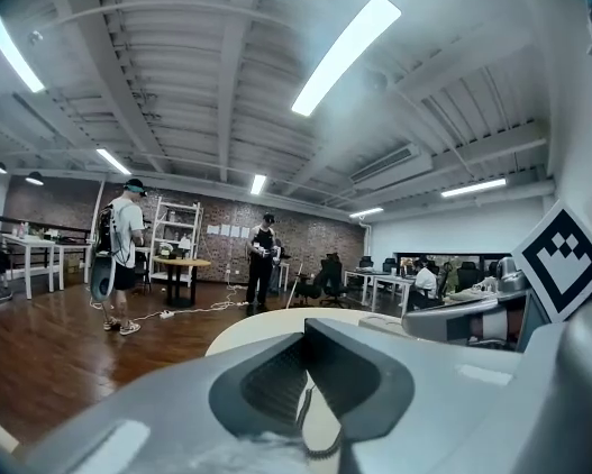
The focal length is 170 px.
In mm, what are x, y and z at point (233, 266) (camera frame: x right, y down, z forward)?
(-1738, 821, 4490)

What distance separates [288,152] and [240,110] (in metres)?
1.219

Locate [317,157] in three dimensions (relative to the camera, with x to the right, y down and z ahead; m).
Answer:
(0.388, -1.465, 2.937)

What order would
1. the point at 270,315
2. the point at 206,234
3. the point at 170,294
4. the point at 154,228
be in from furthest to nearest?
the point at 206,234, the point at 154,228, the point at 170,294, the point at 270,315

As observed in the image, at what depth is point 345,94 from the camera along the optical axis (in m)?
1.603

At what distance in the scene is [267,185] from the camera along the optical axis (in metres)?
4.778

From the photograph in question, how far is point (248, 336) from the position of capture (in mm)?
588

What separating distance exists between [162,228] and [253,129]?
338.3cm

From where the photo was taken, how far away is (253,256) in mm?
2608

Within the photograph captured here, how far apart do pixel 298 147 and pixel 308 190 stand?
200.1 cm

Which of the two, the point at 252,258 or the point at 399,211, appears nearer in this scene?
the point at 252,258

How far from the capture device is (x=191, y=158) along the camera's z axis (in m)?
3.483

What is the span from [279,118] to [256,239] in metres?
1.878

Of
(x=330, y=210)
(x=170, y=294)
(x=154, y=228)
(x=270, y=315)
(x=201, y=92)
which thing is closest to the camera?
(x=270, y=315)

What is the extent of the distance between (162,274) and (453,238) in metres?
7.299

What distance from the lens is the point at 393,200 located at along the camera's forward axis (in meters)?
4.686

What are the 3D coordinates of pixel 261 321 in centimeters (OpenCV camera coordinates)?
(-16.3, 39.5, 73.2)

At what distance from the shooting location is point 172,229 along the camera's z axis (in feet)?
12.590

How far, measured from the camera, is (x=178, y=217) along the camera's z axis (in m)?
3.875

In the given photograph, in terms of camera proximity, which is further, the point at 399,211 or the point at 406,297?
the point at 399,211

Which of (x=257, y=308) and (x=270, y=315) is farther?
(x=257, y=308)

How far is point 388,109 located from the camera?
1651 mm

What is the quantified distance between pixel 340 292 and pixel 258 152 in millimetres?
3186
